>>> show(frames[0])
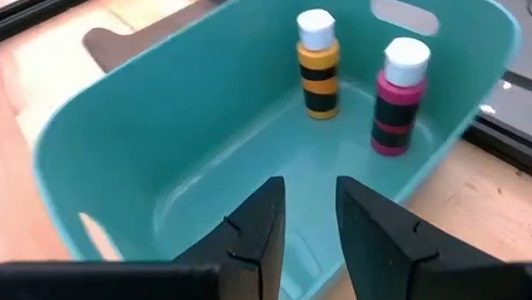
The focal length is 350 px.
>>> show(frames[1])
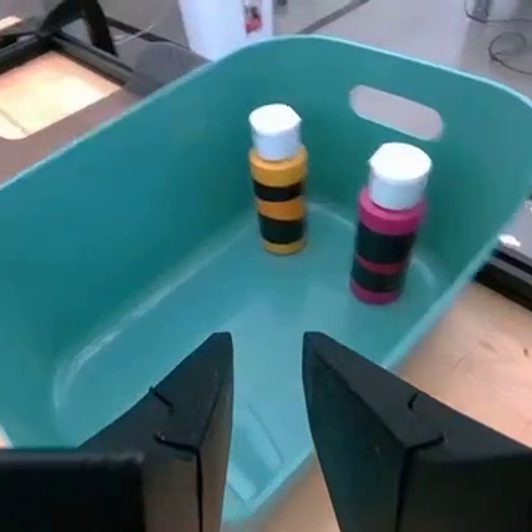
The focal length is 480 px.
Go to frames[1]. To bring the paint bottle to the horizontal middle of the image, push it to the left.
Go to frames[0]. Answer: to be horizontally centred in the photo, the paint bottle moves left.
